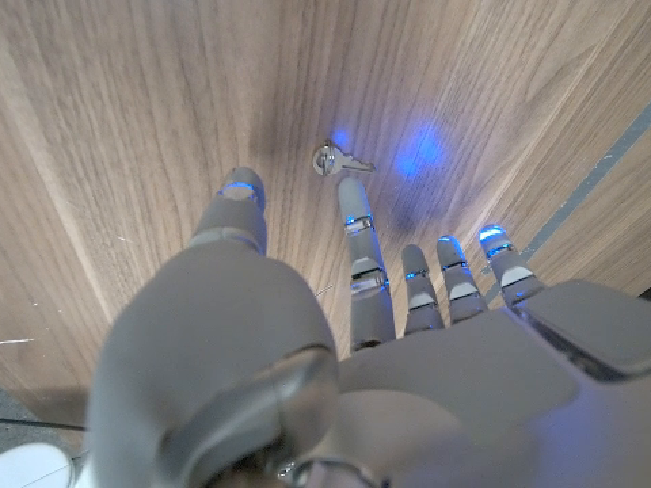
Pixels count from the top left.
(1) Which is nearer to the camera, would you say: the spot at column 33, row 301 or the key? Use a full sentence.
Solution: Of the spot at column 33, row 301 and the key, the camera is closer to the key.
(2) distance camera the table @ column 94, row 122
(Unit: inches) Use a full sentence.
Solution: Relative to the camera, the table @ column 94, row 122 sits at a depth of 6.2 in.
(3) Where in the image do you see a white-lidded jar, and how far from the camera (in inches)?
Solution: There isn't a white-lidded jar in this view.
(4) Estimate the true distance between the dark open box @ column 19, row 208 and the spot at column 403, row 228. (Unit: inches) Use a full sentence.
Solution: I can't answer that: there isn't a dark open box in the photo.
